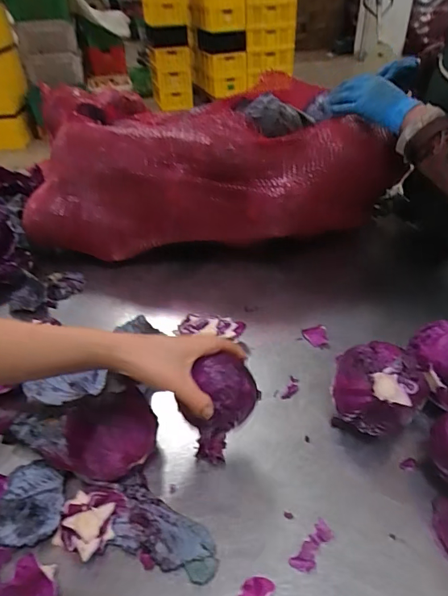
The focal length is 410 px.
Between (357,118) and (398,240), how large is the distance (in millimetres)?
341

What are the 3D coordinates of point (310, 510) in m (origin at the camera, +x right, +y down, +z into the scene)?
(0.097, 0.239, 0.461)

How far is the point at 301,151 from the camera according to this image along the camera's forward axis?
751 millimetres

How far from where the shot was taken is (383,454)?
51.4 cm

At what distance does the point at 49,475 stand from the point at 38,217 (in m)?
0.51

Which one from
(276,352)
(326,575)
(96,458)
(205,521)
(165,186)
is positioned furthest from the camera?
(165,186)

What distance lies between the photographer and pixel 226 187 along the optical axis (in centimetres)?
72.7

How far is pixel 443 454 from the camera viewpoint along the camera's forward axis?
452 mm

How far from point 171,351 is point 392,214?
786 millimetres

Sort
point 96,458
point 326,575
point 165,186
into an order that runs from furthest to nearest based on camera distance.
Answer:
1. point 165,186
2. point 96,458
3. point 326,575

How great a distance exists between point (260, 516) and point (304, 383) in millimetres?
201

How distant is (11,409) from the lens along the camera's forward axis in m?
0.59

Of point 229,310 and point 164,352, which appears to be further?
point 229,310

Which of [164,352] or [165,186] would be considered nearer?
[164,352]

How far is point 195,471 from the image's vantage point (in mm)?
509

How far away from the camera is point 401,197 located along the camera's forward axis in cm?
100.0

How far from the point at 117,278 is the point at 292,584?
61.4 centimetres

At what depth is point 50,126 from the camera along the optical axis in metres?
0.86

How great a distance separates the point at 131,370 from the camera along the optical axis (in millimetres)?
420

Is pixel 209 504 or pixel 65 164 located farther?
pixel 65 164

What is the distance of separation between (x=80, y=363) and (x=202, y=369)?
127 mm

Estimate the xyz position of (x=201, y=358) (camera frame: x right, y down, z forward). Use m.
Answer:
(-0.025, 0.066, 0.449)

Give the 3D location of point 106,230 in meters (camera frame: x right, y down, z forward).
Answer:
(-0.226, -0.131, 0.789)
